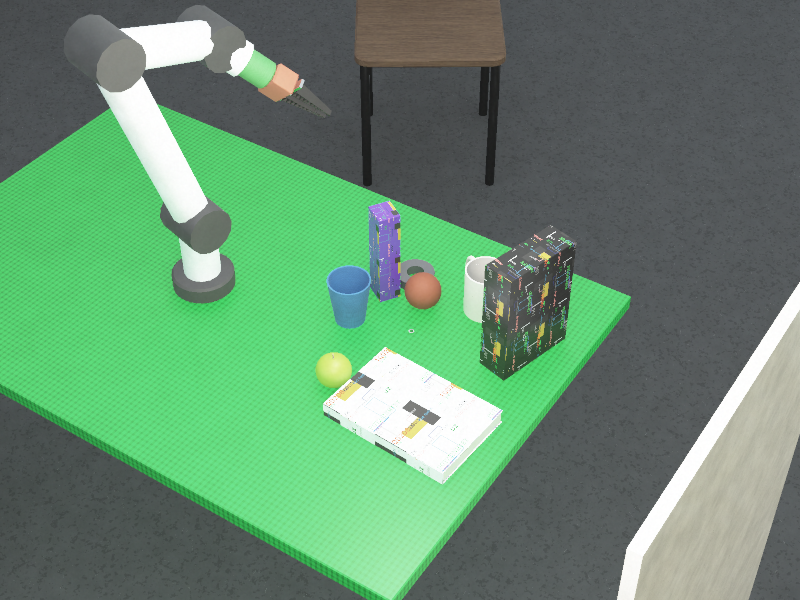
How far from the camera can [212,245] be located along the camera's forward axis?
7.481 feet

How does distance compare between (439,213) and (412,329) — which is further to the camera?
(439,213)

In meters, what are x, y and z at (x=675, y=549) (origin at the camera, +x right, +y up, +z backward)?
(0.350, -0.317, -1.647)

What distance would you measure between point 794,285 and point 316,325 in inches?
74.01

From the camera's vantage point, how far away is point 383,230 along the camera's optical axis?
2241 mm

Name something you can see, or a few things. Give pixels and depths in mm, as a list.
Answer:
- cup [349,295]: 2232 mm
- box [526,301]: 2118 mm

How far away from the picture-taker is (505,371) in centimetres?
219.1

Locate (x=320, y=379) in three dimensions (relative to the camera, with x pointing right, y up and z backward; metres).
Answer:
(-0.133, -0.133, -2.169)

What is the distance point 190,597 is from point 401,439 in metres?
1.07

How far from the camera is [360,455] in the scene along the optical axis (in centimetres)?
208.4

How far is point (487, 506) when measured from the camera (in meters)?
3.11

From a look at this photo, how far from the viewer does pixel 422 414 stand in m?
2.11

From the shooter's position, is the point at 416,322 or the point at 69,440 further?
the point at 69,440

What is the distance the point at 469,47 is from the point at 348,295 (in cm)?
172.3

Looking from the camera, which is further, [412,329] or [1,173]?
[1,173]

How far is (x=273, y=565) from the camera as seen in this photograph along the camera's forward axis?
298.1cm

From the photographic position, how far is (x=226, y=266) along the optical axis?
93.41 inches

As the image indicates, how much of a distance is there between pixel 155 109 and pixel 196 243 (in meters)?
0.28
